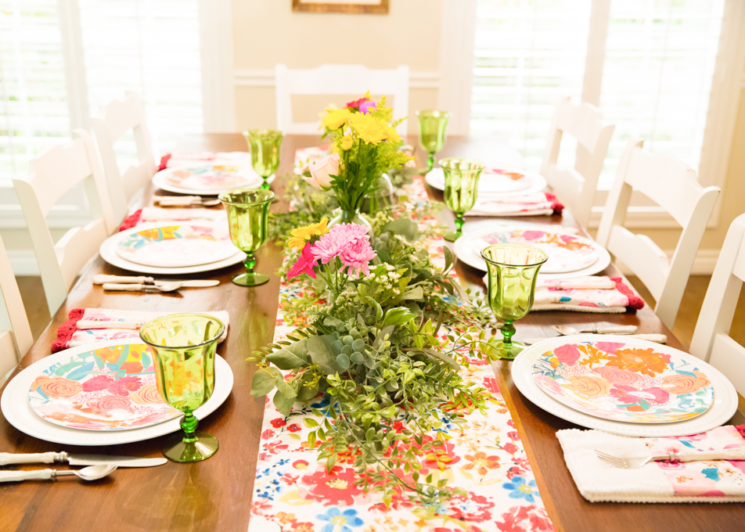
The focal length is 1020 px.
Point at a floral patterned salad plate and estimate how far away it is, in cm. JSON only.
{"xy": [624, 380], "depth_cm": 135.1}
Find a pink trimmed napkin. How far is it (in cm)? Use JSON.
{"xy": [109, 325], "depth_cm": 146.6}
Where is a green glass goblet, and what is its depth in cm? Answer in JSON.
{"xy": [185, 376], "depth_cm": 116.1}
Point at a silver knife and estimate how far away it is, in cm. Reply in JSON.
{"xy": [149, 280], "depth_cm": 162.6}
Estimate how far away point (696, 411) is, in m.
1.27
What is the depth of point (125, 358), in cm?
136.8
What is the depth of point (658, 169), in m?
1.84
